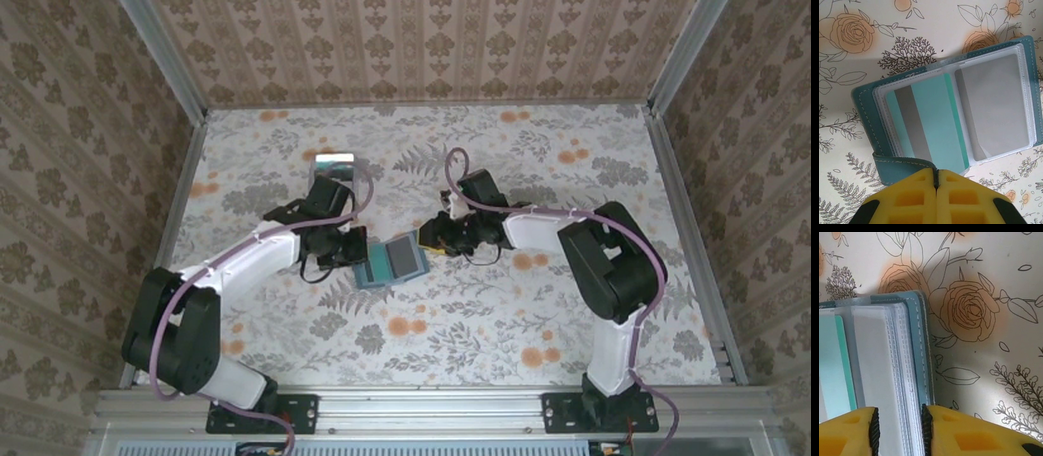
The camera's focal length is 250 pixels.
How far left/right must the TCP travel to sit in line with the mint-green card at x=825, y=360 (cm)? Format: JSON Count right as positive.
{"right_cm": -5.0}
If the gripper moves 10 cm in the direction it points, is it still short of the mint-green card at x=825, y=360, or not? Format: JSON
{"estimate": false}
